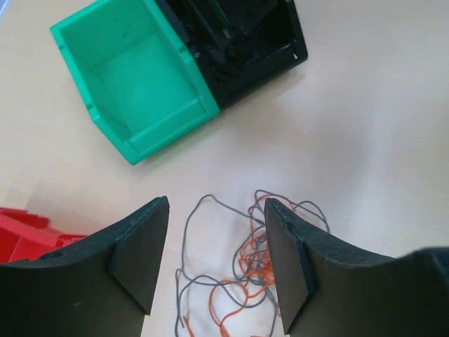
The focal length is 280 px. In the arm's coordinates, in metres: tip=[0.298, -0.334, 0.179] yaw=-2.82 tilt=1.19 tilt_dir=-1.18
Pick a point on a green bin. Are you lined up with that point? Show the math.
Green bin: at (134, 78)
Going straight down, the gripper lands at: (248, 229)
Error right in the picture ≈ -0.146 m
Error up in the picture ≈ 0.203 m
Picture right, in the arm's axes = (cos(yaw), sin(yaw)) = (cos(-2.82), sin(-2.82)) = (-0.949, -0.316)
Picture up, in the arm's axes = (-sin(yaw), cos(yaw)) = (0.316, -0.949)
Move = error right × picture right + error up × picture up = -0.146 × (-0.949, -0.316) + 0.203 × (0.316, -0.949) = (0.203, -0.147) m
Goal = tip + move = (0.298, -0.334) + (0.203, -0.147) = (0.501, -0.481) m
Distance to move = √(0.203² + (-0.147)²) = 0.251 m
Lined up (within 0.02 m)? 0.251 ≥ 0.02, so no
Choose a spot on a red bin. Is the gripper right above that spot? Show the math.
Red bin: at (21, 232)
Going straight down, the gripper lands at: (248, 229)
Error right in the picture ≈ -0.207 m
Error up in the picture ≈ -0.007 m
Picture right, in the arm's axes = (cos(yaw), sin(yaw)) = (cos(-2.82), sin(-2.82)) = (-0.949, -0.316)
Picture up, in the arm's axes = (-sin(yaw), cos(yaw)) = (0.316, -0.949)
Move = error right × picture right + error up × picture up = -0.207 × (-0.949, -0.316) + (-0.007) × (0.316, -0.949) = (0.194, 0.072) m
Goal = tip + move = (0.298, -0.334) + (0.194, 0.072) = (0.492, -0.262) m
Distance to move = √(0.194² + 0.072²) = 0.207 m
Lined up (within 0.02 m)? 0.207 ≥ 0.02, so no
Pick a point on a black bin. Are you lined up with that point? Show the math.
Black bin: at (245, 42)
Going straight down, the gripper lands at: (248, 229)
Error right in the picture ≈ 0.008 m
Error up in the picture ≈ 0.223 m
Picture right, in the arm's axes = (cos(yaw), sin(yaw)) = (cos(-2.82), sin(-2.82)) = (-0.949, -0.316)
Picture up, in the arm's axes = (-sin(yaw), cos(yaw)) = (0.316, -0.949)
Move = error right × picture right + error up × picture up = 0.008 × (-0.949, -0.316) + 0.223 × (0.316, -0.949) = (0.063, -0.214) m
Goal = tip + move = (0.298, -0.334) + (0.063, -0.214) = (0.361, -0.548) m
Distance to move = √(0.063² + (-0.214)²) = 0.223 m
Lined up (within 0.02 m)? 0.223 ≥ 0.02, so no
